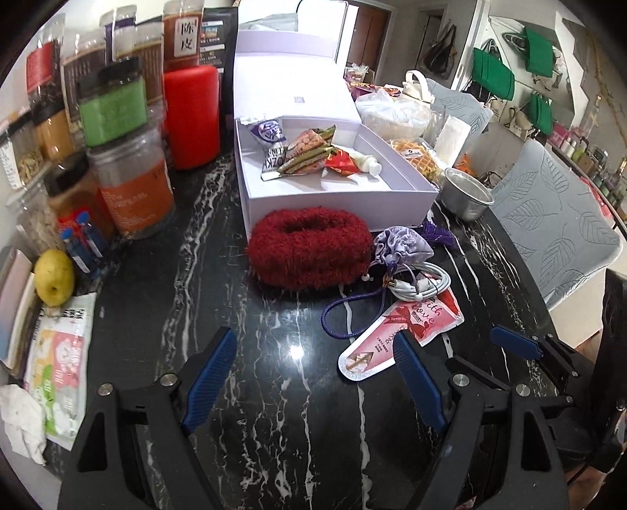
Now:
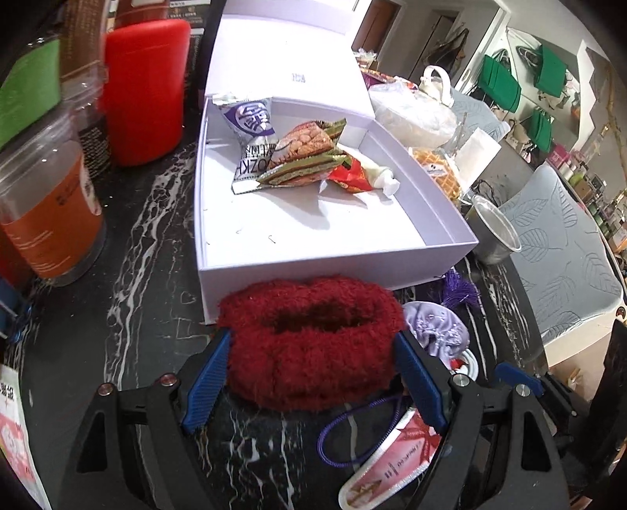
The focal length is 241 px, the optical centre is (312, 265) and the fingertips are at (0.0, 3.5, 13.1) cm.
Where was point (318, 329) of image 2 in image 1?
[312, 229]
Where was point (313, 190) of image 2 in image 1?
[317, 176]
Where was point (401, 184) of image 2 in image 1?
[383, 166]
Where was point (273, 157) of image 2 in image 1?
[286, 155]
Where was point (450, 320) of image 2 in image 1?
[408, 231]
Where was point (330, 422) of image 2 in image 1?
[331, 305]
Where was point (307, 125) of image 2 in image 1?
[307, 132]
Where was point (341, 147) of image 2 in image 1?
[336, 146]
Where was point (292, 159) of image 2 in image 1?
[299, 154]
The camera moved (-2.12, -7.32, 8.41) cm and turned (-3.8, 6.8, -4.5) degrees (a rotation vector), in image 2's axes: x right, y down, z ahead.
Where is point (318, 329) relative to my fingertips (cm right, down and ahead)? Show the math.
In image 1: (312, 229)
Lens distortion: small
Without the rotation = (312, 229) rotated by (3.8, -6.8, 4.5) degrees = (287, 211)
Parallax in y = 211 - 329 = -118 px
Pixels from centre = 211 - 265 = -54 px
Depth = (focal length * move down - pixels from centre * move ahead) / parallax = (241 * (-7.32) - (-54) * 8.41) / (-118) = (-1764.12 - (-454.14)) / (-118) = -1309.98 / (-118) = 11.1 cm
Right of the camera = (x - centre x) * depth / focal length = (318 - 312) * 11.1 / 241 = 0.3 cm
Down from the camera = (y - centre y) * depth / focal length = (329 - 265) * 11.1 / 241 = 2.9 cm
From the fingertips = (right, down, depth) - fingertips = (0.3, 2.9, 11.1) - (0.0, 3.5, 13.1) = (0.3, -0.6, -2.0) cm
Between the fingers? yes
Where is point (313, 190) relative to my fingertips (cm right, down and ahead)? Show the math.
In image 1: (317, 176)
Lens distortion: too large to triangulate
Depth ≈ 22.9 cm
Right of the camera ≈ 0.1 cm
Down from the camera ≈ -7.3 cm
From the fingertips = (right, down, depth) - fingertips = (0.1, -7.3, 22.9) - (0.0, 3.5, 13.1) = (0.1, -10.8, 9.8) cm
Between the fingers? no
